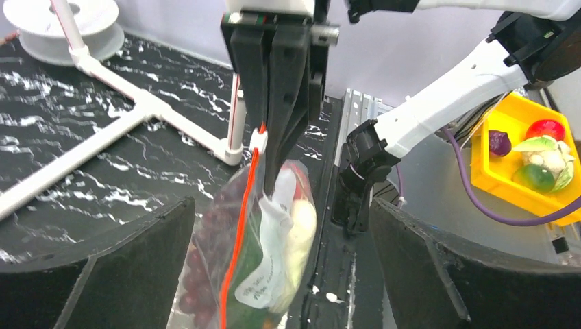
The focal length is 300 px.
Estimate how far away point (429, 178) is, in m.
0.66
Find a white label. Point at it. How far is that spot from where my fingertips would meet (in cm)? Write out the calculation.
Where the fingertips would meet: at (280, 202), depth ≈ 14.9 cm
White label: at (257, 293), depth ≈ 25.5 cm
Forward = object depth − fingertip depth = 25.5 − 14.9 = 10.6 cm
Right of the fingertips ≈ -2.2 cm
Down from the fingertips ≈ 9.1 cm
Straight-line distance = √(forward² + right² + down²) = √(10.6² + (-2.2)² + 9.1²) = 14.1 cm
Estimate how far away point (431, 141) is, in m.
0.74
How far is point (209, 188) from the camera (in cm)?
52.3
